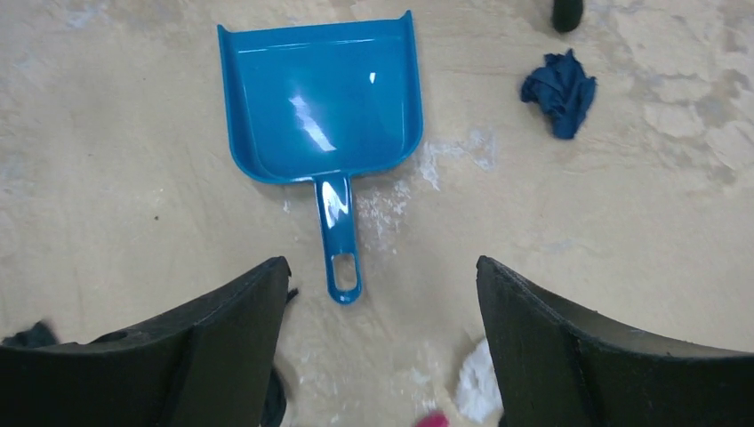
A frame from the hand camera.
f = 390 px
The blue plastic dustpan seen at (x=323, y=98): nearer than 11cm to the end effector's fingertips? Answer: No
